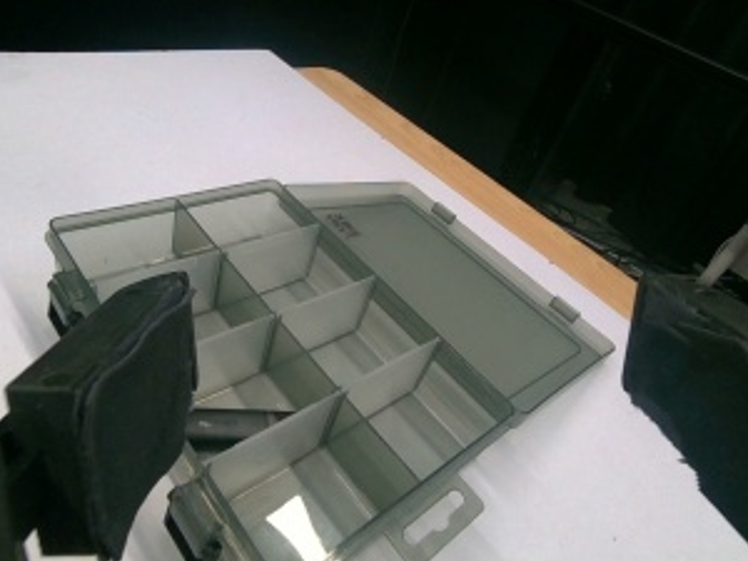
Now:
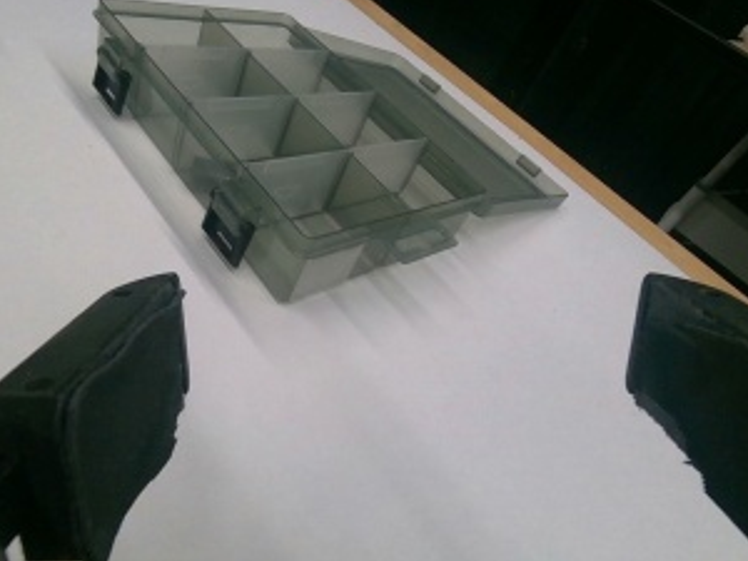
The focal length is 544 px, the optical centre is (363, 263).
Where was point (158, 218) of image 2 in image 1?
hidden
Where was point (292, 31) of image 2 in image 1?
[279, 195]
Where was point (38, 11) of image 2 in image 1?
[0, 214]
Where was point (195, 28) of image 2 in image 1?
[167, 222]
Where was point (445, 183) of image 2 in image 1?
[463, 385]
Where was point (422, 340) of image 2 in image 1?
out of view
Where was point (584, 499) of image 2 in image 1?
out of view
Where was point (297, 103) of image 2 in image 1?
[280, 323]
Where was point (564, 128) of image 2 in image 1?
[596, 169]
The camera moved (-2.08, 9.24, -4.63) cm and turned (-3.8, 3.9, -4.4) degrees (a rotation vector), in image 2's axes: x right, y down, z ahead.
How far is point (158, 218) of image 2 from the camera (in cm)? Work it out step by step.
In image 1: hidden, so can't triangulate
Estimated depth ~ 24.8 cm
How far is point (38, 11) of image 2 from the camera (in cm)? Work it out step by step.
In image 1: (0, 214)
Lens distortion: small
Corrected for the turn = (0, 214) rotated by (3.8, -3.9, 4.4) degrees = (-54, 143)
Parallax in y = 143 - 11 = 132 px
Pixels from centre = 143 - 263 = -120 px
Depth = (focal length * move down - pixels from centre * move ahead) / parallax = (544 * 9.24 - (-120) * (-4.63)) / 132 = (5026.56 - 555.6) / 132 = 4470.96 / 132 = 33.9 cm
